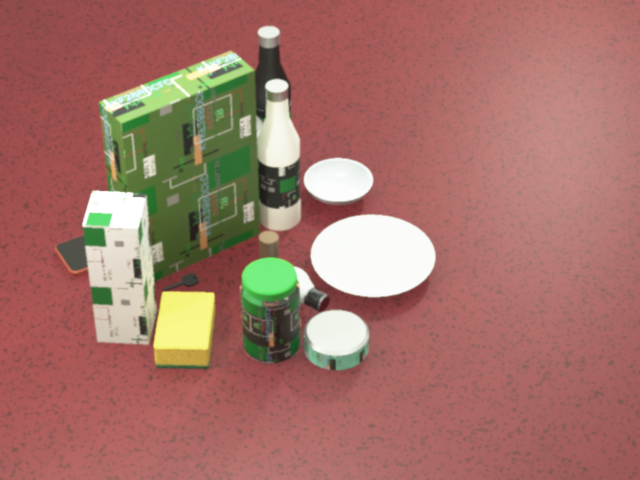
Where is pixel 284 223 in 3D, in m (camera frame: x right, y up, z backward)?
(-0.051, 0.024, -2.290)

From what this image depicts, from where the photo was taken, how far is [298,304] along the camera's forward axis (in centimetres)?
205.4

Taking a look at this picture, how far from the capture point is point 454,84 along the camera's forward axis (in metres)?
2.57

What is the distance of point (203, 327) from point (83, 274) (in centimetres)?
23.3

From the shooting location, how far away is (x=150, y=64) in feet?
8.58

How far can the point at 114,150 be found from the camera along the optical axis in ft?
6.80

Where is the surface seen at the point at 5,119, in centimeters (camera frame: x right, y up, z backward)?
(-49.0, 18.8, -250.2)

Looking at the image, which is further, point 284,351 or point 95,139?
point 95,139

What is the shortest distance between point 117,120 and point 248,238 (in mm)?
334

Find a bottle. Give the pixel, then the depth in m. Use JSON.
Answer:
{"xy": [278, 162], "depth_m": 2.217}

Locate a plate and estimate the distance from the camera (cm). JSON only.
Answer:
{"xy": [373, 255], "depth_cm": 225.0}

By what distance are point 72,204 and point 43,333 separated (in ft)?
0.89

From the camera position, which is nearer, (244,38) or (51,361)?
(51,361)

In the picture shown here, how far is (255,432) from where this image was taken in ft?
6.57

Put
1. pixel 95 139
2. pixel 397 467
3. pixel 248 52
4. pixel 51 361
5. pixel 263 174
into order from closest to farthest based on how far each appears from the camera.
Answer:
pixel 397 467 < pixel 51 361 < pixel 263 174 < pixel 95 139 < pixel 248 52

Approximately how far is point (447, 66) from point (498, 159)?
255mm

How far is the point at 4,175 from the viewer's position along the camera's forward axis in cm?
239.5

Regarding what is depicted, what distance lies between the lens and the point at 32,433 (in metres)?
2.00

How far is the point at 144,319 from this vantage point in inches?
82.29
